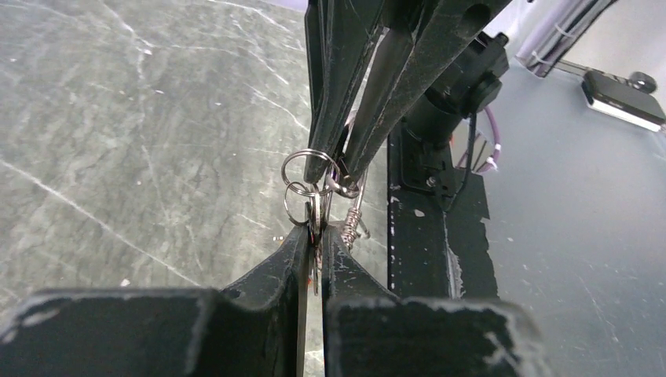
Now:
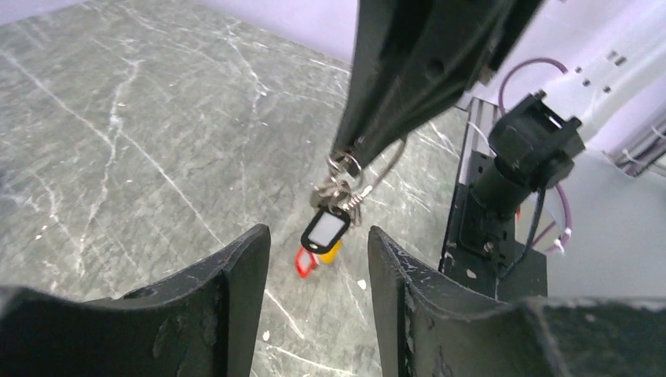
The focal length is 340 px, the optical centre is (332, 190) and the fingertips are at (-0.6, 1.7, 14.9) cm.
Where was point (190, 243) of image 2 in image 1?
[105, 263]
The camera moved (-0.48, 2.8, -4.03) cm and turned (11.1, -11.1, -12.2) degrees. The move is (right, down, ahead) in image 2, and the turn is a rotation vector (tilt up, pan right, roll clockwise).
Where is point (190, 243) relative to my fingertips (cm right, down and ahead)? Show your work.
In image 1: (105, 263)
Lens distortion: small
Corrected for the turn = (105, 263) rotated by (-11.1, 11.1, 12.2) degrees = (166, 282)
Disparity in y = 282 - 243 = 39 px
Pixels from centre = 282 - 190 = 92 px
Depth = (focal length * move down - pixels from centre * move ahead) / disparity = (340 * 2.8 - 92 * (-4.03)) / 39 = (952 - (-370.76)) / 39 = 1322.76 / 39 = 33.9 cm
Right of the camera = (x - centre x) * depth / focal length = (190 - 332) * 33.9 / 340 = -14.2 cm
Down from the camera = (y - centre y) * depth / focal length = (243 - 190) * 33.9 / 340 = 5.3 cm
Offset = (right, down, depth) - fingertips = (-14.2, 5.3, 33.9) - (-0.6, 1.7, 14.9) = (-13.6, 3.6, 19.0) cm
Is that point where the fingertips would close? no
